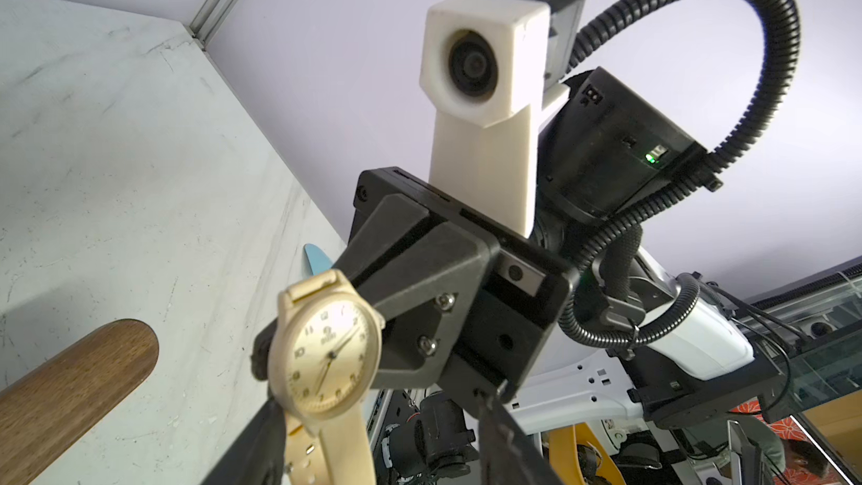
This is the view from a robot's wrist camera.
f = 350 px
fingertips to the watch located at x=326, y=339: 2.7 centimetres
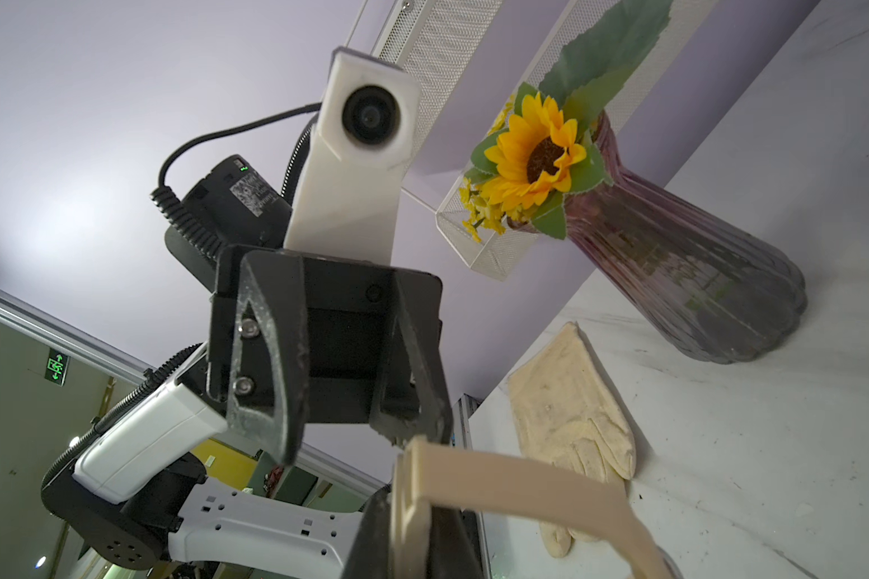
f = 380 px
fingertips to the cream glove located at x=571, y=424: 38.4 centimetres
